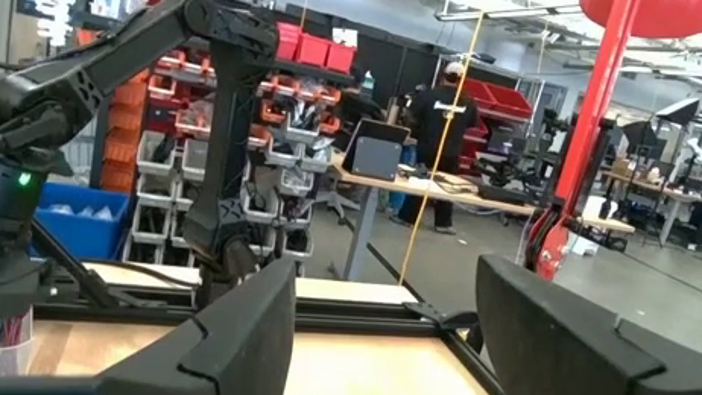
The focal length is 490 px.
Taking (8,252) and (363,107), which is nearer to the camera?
(8,252)

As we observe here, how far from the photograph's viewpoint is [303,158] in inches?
93.39

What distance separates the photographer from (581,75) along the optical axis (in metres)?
5.492

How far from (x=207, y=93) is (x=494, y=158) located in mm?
1725

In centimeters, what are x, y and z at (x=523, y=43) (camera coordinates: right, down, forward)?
(195.0, -175.0, 558.9)

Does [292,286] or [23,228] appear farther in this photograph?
[23,228]

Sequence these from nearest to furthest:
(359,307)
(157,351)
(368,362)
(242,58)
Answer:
(157,351) → (242,58) → (368,362) → (359,307)

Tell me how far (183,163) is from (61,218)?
65.3 centimetres

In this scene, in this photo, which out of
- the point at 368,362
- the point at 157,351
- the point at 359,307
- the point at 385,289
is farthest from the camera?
the point at 385,289

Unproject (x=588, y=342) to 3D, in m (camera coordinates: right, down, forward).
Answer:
(0.032, 0.020, 0.067)

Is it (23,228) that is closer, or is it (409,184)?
(23,228)

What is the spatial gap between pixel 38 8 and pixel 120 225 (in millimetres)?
3070

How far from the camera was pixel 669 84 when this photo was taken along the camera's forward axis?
210.56 inches

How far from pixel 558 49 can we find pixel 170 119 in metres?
4.571

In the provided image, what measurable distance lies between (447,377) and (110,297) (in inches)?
18.66

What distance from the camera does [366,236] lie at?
2.916 metres

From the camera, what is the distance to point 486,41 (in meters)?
5.657

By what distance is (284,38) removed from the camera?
2.293 meters

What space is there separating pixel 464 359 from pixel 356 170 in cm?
179.6

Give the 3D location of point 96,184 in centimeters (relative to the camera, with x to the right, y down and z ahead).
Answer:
(-143.7, -7.3, 271.5)

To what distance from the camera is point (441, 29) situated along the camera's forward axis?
563.2 centimetres

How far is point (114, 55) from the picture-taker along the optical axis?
46.5cm

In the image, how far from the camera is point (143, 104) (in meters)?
2.617
